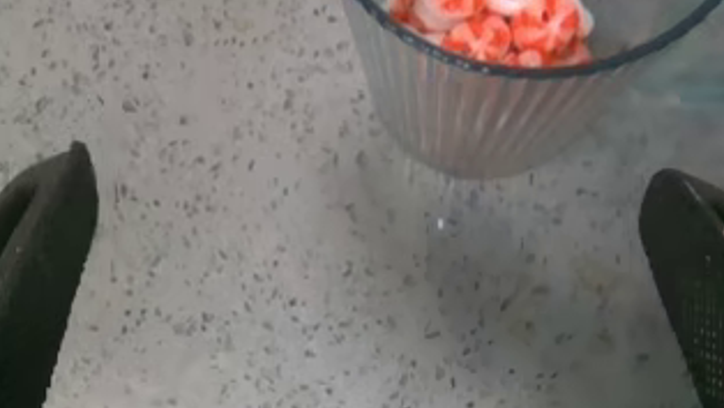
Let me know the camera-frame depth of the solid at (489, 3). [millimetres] 219
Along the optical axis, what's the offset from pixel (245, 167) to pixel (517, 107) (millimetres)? -85
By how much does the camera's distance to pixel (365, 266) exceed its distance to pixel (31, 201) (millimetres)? 136
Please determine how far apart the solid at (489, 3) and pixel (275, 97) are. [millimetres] 77
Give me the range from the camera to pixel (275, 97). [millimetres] 252
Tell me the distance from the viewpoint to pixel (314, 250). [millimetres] 239
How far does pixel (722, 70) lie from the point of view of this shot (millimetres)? 247
